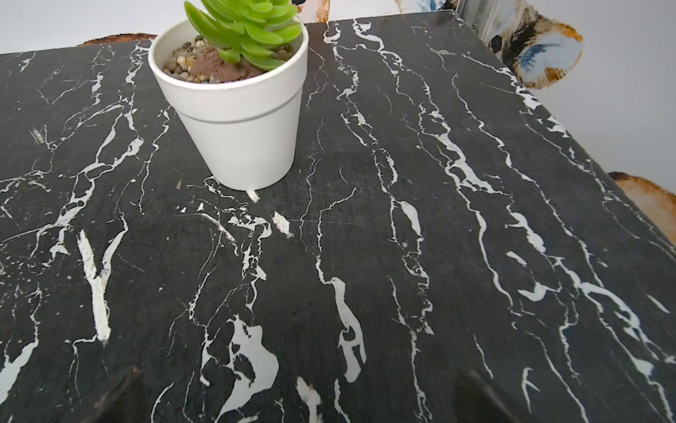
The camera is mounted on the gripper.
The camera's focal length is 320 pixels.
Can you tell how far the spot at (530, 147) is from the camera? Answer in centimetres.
26.7 cm
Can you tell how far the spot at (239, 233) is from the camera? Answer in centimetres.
20.3 cm
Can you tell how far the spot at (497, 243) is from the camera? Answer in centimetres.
21.4 cm
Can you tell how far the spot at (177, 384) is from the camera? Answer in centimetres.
15.2 cm
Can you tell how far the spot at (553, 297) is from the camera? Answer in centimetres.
19.6 cm
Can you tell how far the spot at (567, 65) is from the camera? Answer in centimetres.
34.4 cm
